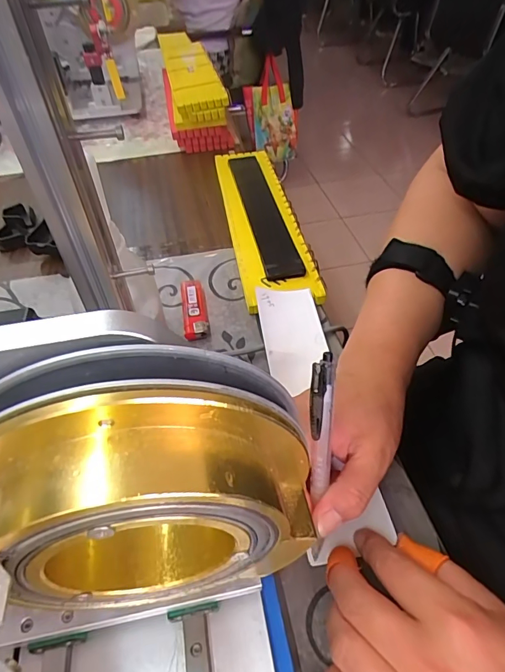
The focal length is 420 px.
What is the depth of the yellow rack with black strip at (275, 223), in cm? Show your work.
Edges: (217, 155), (255, 315)
True size ≈ 20.6 cm
Size in pixels = √((255 - 217)² + (315 - 155)²) = 164 px
Depth = focal length · true size / size in pixels = 420 · 20.6 / 164 = 52.8 cm
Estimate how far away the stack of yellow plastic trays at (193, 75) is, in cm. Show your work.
Edges: (184, 32), (203, 128)
True size ≈ 18.5 cm
Size in pixels = √((203 - 184)² + (128 - 32)²) = 98 px
Depth = focal length · true size / size in pixels = 420 · 18.5 / 98 = 79.3 cm
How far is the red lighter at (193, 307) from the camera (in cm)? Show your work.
Edges: (193, 280), (197, 340)
True size ≈ 6.1 cm
Size in pixels = √((197 - 193)² + (340 - 280)²) = 60 px
Depth = focal length · true size / size in pixels = 420 · 6.1 / 60 = 42.7 cm
